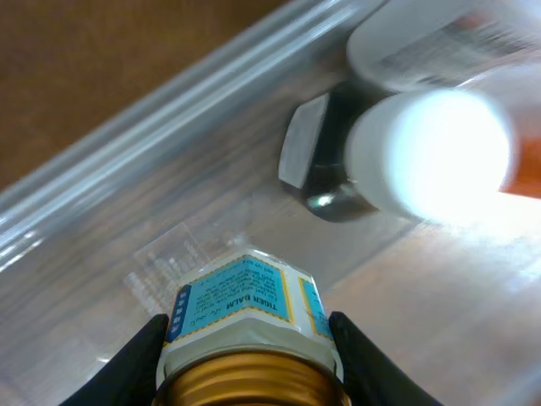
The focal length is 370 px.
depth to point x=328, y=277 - 21.1 centimeters
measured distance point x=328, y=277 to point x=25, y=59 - 19.1 centimeters
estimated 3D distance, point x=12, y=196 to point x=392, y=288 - 21.1 centimeters
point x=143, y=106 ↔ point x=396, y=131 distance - 13.8 centimeters
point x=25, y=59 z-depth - 16.6 centimeters
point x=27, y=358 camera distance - 18.7 centimeters
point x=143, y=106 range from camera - 17.9 centimeters
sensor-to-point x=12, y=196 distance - 17.4 centimeters
